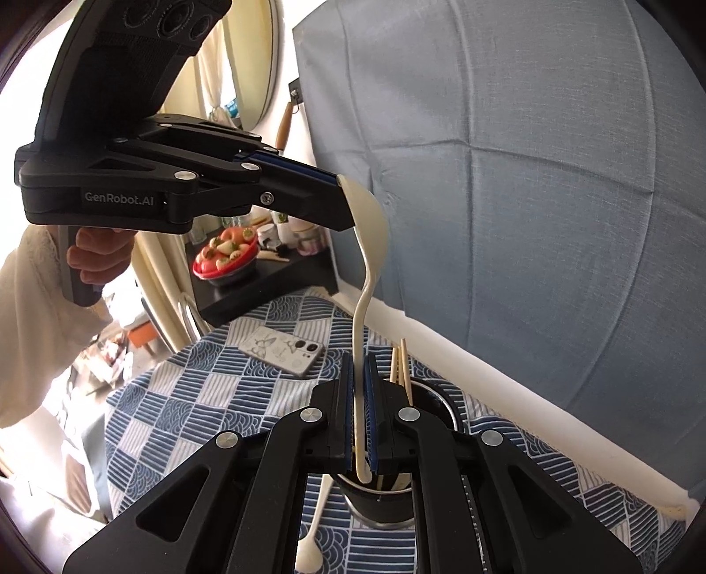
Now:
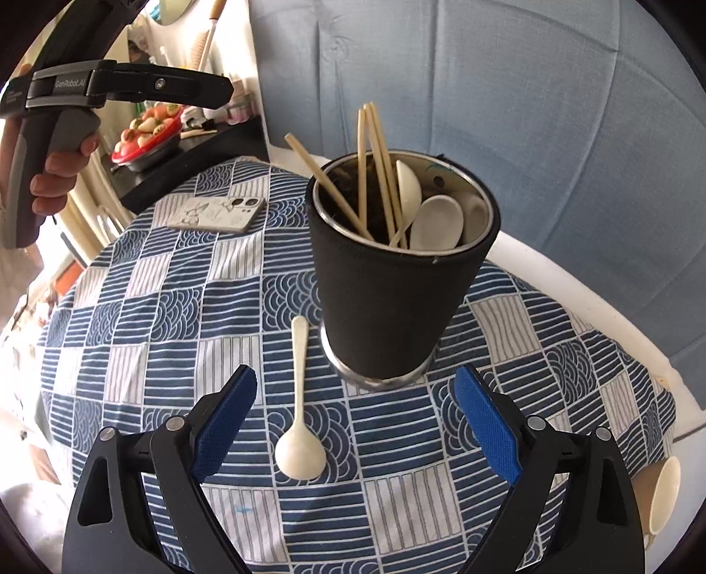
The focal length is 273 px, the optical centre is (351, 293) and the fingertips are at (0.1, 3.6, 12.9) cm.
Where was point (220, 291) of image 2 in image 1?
[274, 425]
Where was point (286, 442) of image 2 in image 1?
[298, 547]
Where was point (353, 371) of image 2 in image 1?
[361, 514]
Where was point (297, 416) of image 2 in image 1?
[311, 531]
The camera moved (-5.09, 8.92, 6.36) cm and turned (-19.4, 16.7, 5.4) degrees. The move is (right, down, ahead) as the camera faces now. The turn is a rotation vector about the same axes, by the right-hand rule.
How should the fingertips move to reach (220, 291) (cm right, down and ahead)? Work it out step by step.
Same point in image 1: (274, 425)
Lens distortion: too large to triangulate
Depth by eye ≈ 29.2 cm
Right of the camera ≈ -15.3 cm
Down from the camera ≈ -0.2 cm
Offset = (right, down, depth) - fingertips = (-15.3, -0.2, 29.2) - (0.1, 3.6, 12.9) = (-15.4, -3.8, 16.3) cm
Between the fingers? no
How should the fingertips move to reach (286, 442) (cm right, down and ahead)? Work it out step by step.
Same point in image 1: (298, 547)
Lens distortion: large, but it mostly cancels out here
Without the rotation = (298, 547) rotated by (19.4, -16.7, -5.4) degrees = (247, 430)
Shift in x = 247 - 286 = -39 px
Pixels from centre = 247 - 351 = -104 px
Depth = (focal length * move right - pixels from centre * move ahead) / shift = (273 * (-5.09) - (-104) * 6.36) / (-39) = (-1389.57 - (-661.44)) / (-39) = -728.13 / (-39) = 18.7 cm
Right of the camera ≈ -5.2 cm
Down from the camera ≈ 11.7 cm
Offset = (right, down, depth) - fingertips = (-5.2, 11.7, 18.7) - (0.1, 3.6, 12.9) = (-5.3, 8.1, 5.8) cm
Between the fingers? no
